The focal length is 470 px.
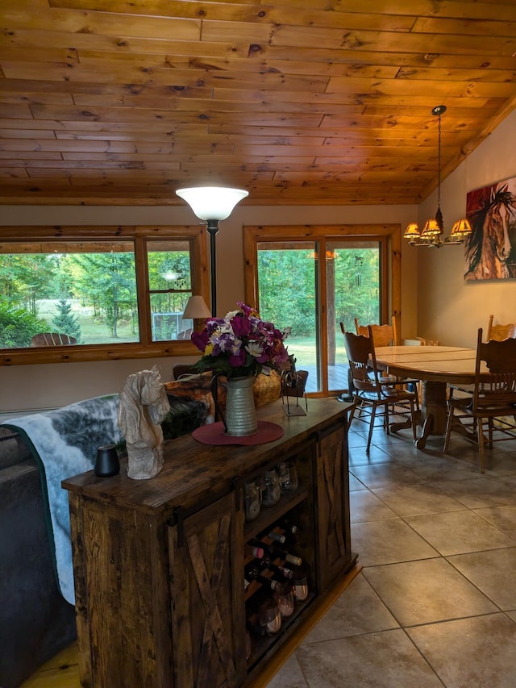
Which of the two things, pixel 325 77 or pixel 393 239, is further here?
pixel 393 239

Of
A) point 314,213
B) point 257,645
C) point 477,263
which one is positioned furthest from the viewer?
point 314,213

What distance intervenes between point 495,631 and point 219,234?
446cm

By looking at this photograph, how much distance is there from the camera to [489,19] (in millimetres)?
3324

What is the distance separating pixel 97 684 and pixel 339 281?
4940 millimetres

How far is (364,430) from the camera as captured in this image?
178 inches

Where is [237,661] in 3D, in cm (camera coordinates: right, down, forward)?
(-7, 102, 152)

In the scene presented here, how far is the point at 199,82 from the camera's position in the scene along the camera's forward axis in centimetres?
357

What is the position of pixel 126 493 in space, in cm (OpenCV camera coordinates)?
(-35, 40, 127)

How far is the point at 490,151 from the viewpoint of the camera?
4.48 metres

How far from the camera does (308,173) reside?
16.4 ft

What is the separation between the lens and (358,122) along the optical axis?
4238 mm

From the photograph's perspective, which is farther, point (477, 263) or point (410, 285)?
point (410, 285)

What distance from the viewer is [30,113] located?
3709 mm

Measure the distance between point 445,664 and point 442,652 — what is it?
0.19ft

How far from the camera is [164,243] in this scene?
17.6 ft

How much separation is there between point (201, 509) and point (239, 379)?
525mm

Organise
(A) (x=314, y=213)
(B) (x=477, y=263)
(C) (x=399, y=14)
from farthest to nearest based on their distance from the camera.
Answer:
(A) (x=314, y=213) → (B) (x=477, y=263) → (C) (x=399, y=14)

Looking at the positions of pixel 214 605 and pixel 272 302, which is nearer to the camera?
pixel 214 605

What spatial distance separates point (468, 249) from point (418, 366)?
190 centimetres

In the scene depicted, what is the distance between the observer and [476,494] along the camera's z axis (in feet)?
9.96

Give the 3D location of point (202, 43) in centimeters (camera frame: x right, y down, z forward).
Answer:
(-38, -205, 324)

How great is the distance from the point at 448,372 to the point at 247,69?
264 centimetres
